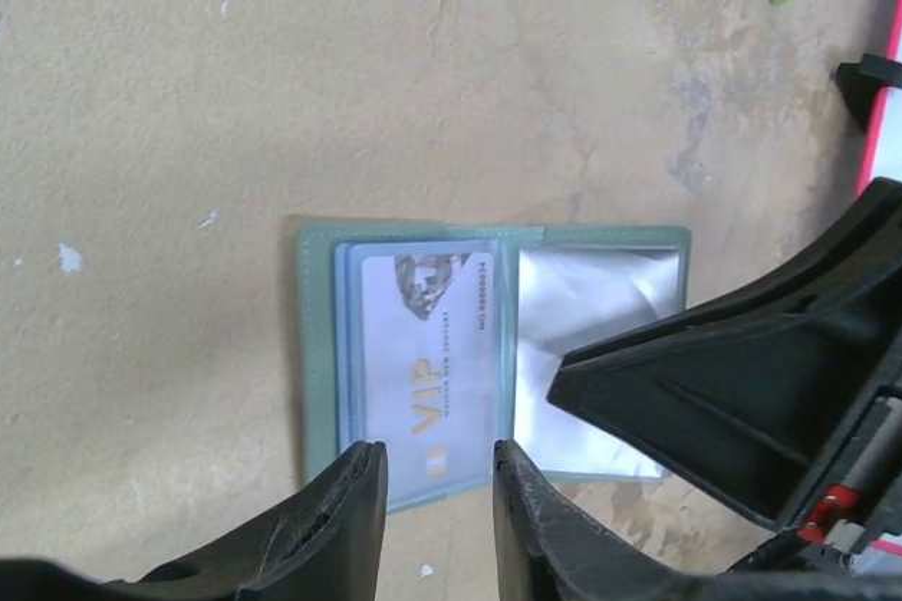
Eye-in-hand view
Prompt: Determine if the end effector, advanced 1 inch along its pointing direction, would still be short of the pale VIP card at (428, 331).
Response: Yep.

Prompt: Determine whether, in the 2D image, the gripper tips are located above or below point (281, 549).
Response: Above.

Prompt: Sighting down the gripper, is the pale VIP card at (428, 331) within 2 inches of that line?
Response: Yep.

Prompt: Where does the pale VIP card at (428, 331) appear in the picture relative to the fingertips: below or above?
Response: Above.

